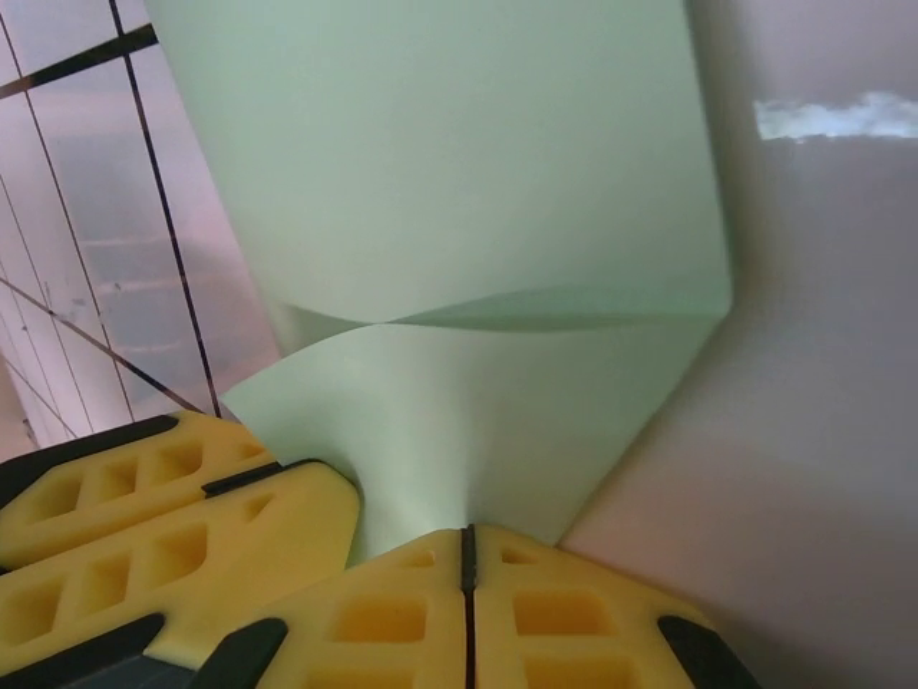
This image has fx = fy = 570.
(1) What is the distance between the camera and the paper @ 466,187?
Solution: 2.8 in
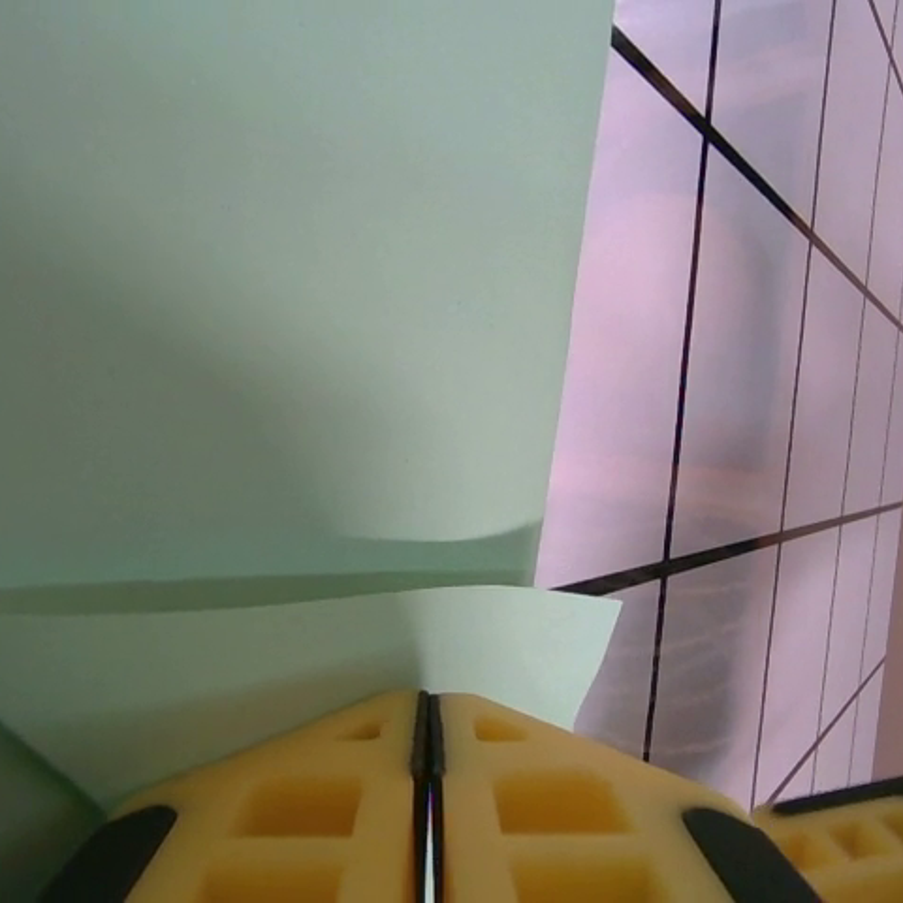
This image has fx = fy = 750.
(2) What is the distance between the camera and the paper @ 128,700?
Solution: 2.8 in
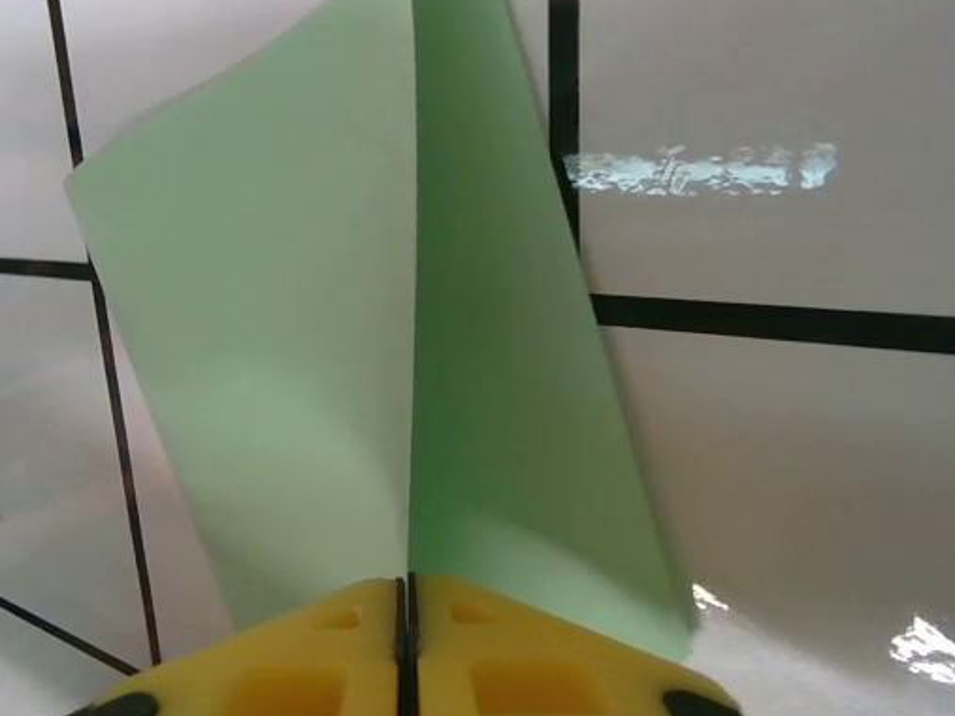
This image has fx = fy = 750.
(3) What is the distance between the camera and the green paper sheet @ 532,507?
Solution: 4.2 in
